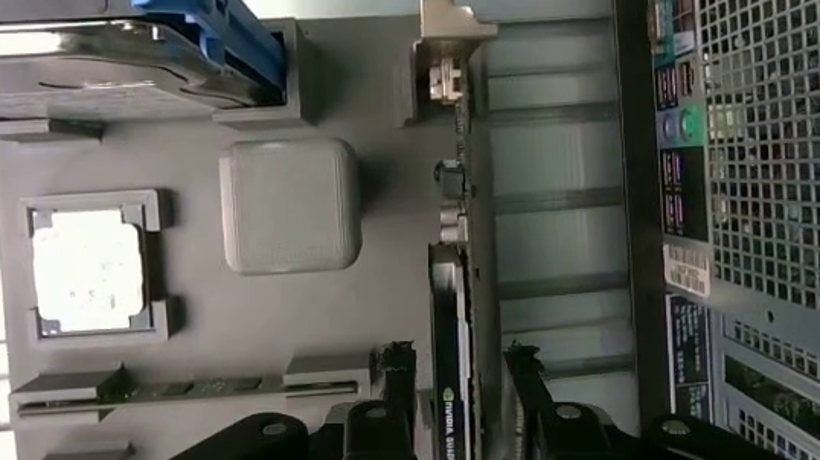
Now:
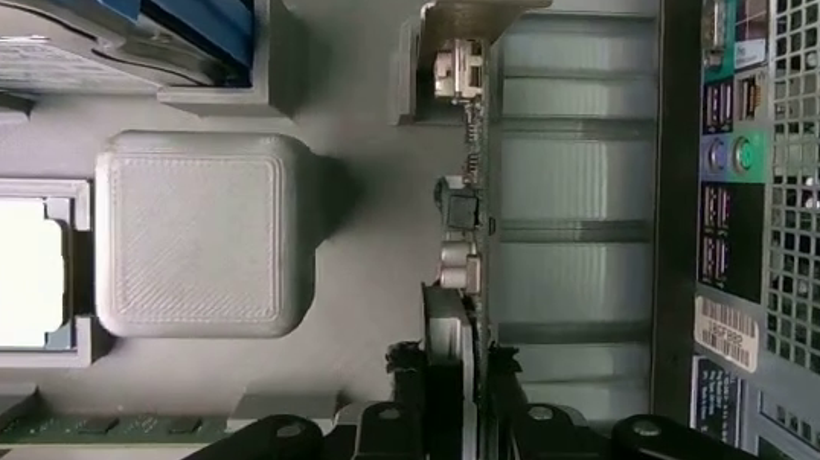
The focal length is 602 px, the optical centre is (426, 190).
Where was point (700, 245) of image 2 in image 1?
[663, 202]
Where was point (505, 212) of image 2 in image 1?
[498, 189]
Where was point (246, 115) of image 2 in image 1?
[282, 126]
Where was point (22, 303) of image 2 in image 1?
[110, 294]
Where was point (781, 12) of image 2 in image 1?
[702, 9]
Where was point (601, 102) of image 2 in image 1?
[572, 91]
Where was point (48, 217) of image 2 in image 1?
[124, 221]
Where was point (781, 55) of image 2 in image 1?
[705, 43]
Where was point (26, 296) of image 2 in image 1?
[114, 287]
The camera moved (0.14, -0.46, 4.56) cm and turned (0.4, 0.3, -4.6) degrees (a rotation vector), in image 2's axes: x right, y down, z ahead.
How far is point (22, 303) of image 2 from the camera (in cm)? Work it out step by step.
In image 1: (110, 294)
Lens distortion: small
Without the rotation = (110, 294) rotated by (-0.4, -0.3, 4.6) degrees = (98, 273)
Parallax in x = 98 − 22 = 76 px
Pixels from centre = 98 − 426 = -328 px
Depth = (focal length × move right − pixels from centre × move ahead) ÷ parallax = (602 × 0.14 − (-328) × 4.56) ÷ 76 = (84.28 − (-1495.68)) ÷ 76 = 1579.96 ÷ 76 = 20.8 cm
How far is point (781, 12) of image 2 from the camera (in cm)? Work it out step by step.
In image 1: (702, 9)
Lens distortion: small
Without the rotation = (702, 9) rotated by (-0.4, -0.3, 4.6) degrees = (711, 36)
Parallax in x = 711 − 781 = -70 px
Pixels from centre = 711 − 426 = 285 px
Depth = (focal length × move right − pixels from centre × move ahead) ÷ parallax = (602 × 0.14 − 285 × 4.56) ÷ (-70) = (84.28 − 1299.6) ÷ (-70) = -1215.32 ÷ (-70) = 17.4 cm
